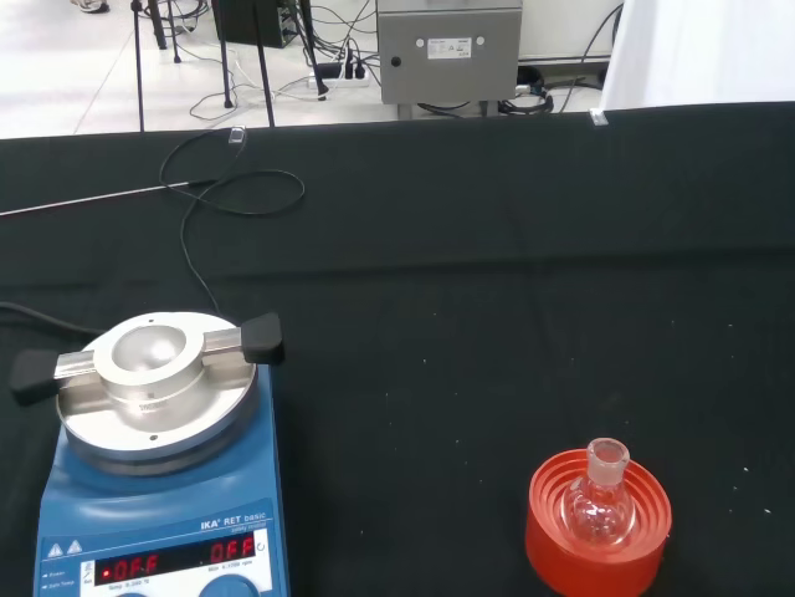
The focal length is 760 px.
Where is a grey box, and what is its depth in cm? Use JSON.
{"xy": [450, 50], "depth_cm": 232.3}
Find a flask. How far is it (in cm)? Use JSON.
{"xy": [600, 504], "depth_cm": 50.9}
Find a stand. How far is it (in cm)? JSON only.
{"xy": [576, 571], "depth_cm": 49.8}
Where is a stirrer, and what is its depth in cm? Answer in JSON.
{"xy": [157, 499], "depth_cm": 51.3}
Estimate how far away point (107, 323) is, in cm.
74.5
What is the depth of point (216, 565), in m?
0.483
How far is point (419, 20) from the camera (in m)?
2.264
